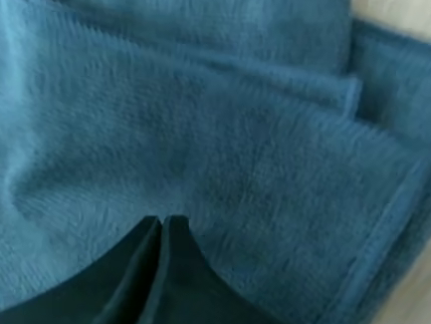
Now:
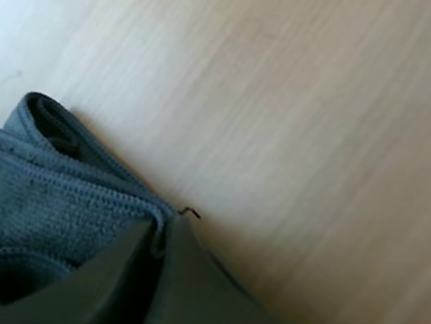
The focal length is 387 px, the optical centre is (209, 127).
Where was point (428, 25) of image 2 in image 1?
out of view
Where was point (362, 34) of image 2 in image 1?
out of view
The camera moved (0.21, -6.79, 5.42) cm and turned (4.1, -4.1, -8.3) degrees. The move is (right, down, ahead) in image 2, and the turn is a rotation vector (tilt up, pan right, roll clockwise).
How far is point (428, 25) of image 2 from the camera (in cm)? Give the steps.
In image 1: out of view, so can't triangulate
Depth by eye ≈ 11.8 cm
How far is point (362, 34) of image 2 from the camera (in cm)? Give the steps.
In image 1: out of view, so can't triangulate
Depth by eye ≈ 12.8 cm
